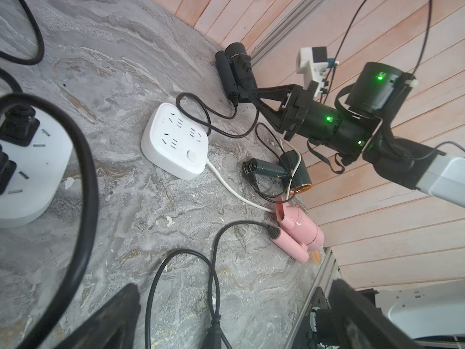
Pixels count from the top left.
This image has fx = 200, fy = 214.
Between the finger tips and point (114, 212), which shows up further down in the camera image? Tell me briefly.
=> The finger tips are further down in the camera image.
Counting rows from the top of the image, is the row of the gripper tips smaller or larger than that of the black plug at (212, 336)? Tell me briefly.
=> The row number is smaller for the gripper tips.
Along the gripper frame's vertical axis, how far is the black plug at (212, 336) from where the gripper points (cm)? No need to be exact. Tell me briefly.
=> It's 18 centimetres down in the gripper's frame.
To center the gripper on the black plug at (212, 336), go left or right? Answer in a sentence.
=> To bring the tool in line with the black plug at (212, 336), nudge it left.
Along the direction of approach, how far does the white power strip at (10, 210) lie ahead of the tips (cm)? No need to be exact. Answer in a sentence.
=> For the fingertips to be even with the white power strip at (10, 210), the arm must advance 5 centimetres.
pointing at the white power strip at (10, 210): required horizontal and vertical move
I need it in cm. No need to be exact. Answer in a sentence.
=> To point right at the white power strip at (10, 210), I need to shift 16 centimetres to the left and 1 centimetre up.
